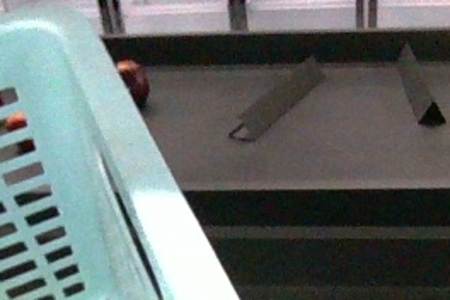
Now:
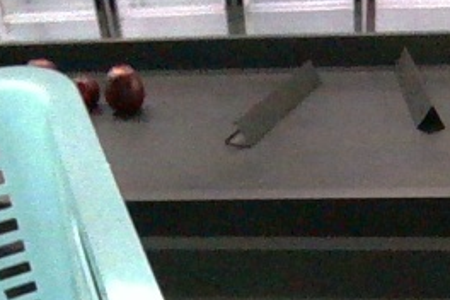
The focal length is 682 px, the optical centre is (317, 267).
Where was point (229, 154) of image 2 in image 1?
[233, 147]
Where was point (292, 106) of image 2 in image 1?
[295, 101]
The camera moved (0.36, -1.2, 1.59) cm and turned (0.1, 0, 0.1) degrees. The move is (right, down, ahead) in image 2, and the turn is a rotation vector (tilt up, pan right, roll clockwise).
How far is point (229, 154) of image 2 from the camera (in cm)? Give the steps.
Same point in image 1: (233, 147)
Lens distortion: small
Corrected for the turn = (233, 147) rotated by (-0.1, 0, -0.1) degrees = (233, 148)
Parallax in y = 148 - 154 = -6 px, too small to triangulate
Estimated depth ≈ 112.3 cm
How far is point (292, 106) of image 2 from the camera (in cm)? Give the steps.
Same point in image 1: (295, 101)
Lens distortion: small
Corrected for the turn = (295, 101) rotated by (-0.1, 0, -0.1) degrees = (295, 102)
Parallax in y = 102 - 106 = -4 px, too small to triangulate
Estimated depth ≈ 129.6 cm
